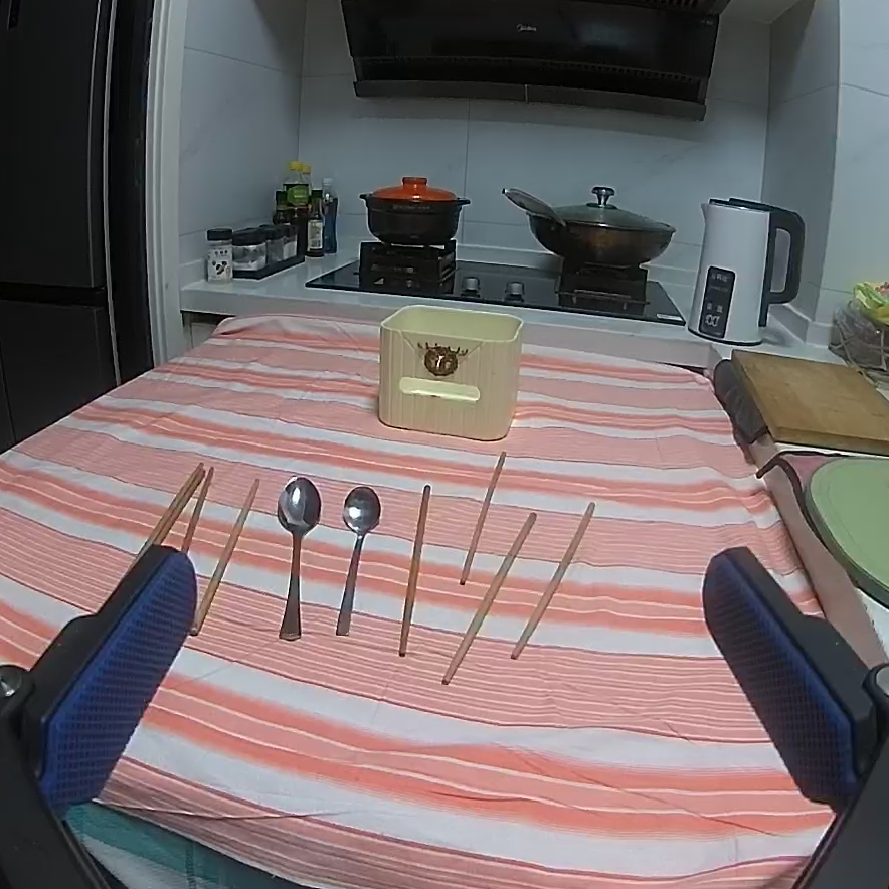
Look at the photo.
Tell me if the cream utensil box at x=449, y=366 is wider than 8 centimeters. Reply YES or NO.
YES
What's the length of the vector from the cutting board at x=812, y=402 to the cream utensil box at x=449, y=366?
46.3 centimeters
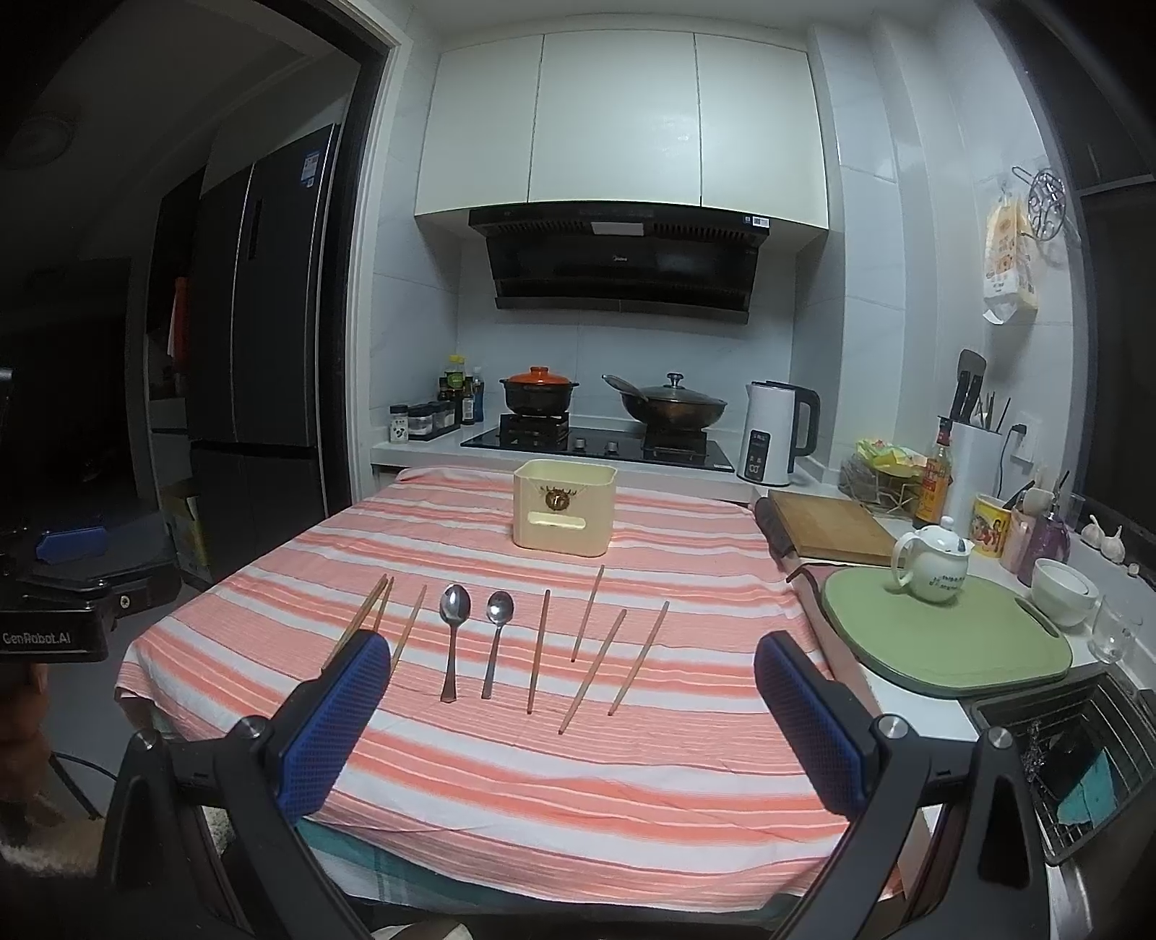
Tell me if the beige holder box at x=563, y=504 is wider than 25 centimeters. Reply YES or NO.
NO
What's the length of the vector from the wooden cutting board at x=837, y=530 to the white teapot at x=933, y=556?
24.8 centimeters
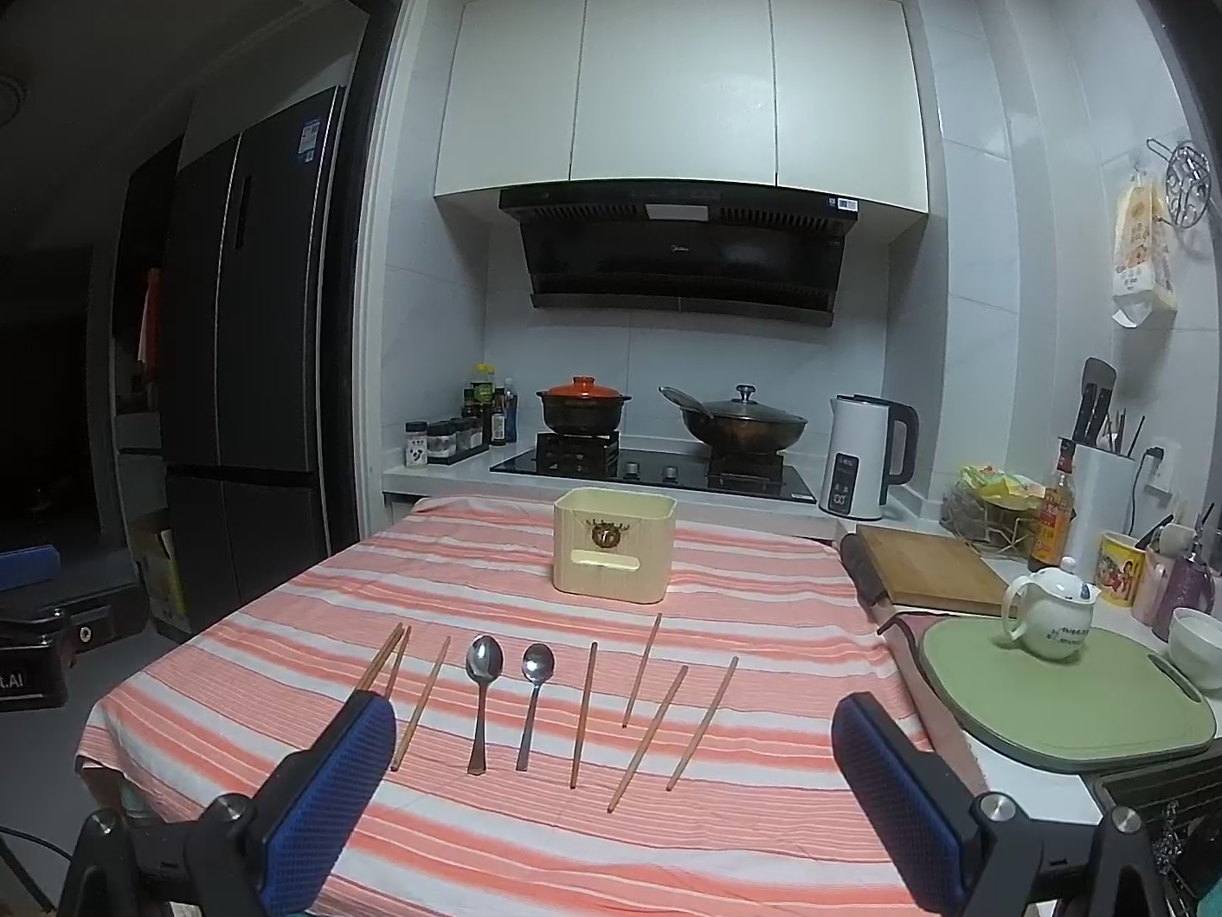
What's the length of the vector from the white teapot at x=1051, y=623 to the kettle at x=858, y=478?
58.8 centimeters
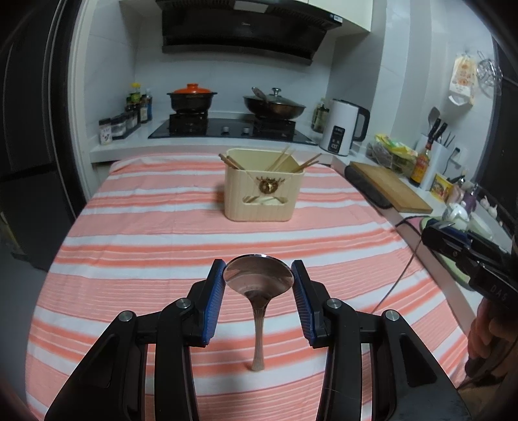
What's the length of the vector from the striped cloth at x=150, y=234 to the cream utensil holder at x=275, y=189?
27.7 centimeters
